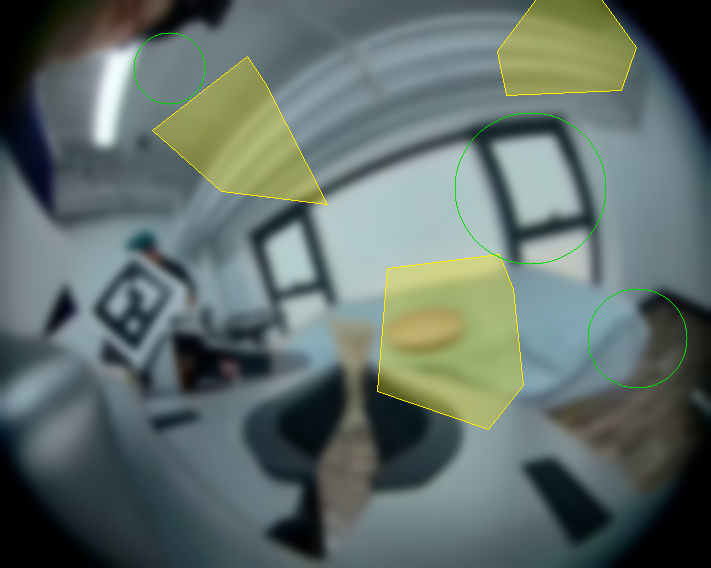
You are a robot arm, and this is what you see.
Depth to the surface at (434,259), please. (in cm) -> 132.0 cm.
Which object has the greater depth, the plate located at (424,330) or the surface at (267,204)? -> The surface at (267,204).
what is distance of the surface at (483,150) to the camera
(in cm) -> 88.5 cm.
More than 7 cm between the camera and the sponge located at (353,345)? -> Yes.
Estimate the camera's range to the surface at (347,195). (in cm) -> 149.6 cm.
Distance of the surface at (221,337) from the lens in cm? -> 117.4 cm.
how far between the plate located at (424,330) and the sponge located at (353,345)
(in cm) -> 49.5 cm.
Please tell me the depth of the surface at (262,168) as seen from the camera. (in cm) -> 113.4 cm.
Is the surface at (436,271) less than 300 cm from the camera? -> Yes.
